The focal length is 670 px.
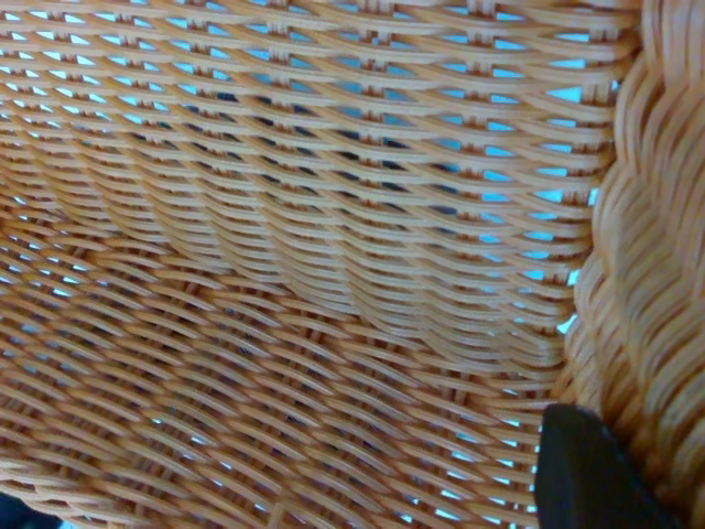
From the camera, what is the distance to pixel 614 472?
0.096 meters

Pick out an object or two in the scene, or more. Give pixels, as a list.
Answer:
- woven wall [275,276]

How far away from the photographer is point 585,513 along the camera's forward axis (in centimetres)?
8.9

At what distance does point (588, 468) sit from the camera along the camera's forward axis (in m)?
0.098
